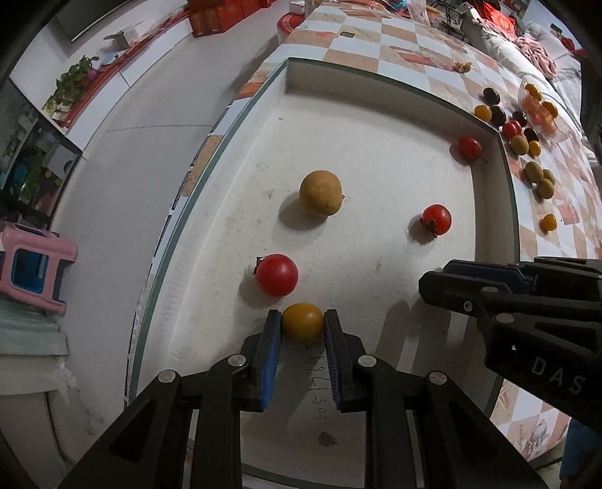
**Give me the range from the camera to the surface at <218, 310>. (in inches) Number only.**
5.3

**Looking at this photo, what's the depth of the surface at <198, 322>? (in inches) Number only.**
5.2

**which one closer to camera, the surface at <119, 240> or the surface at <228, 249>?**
surface at <228, 249>

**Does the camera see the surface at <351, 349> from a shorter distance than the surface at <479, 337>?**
yes

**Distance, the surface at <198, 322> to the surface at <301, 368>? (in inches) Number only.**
2.8

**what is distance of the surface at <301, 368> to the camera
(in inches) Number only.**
4.9

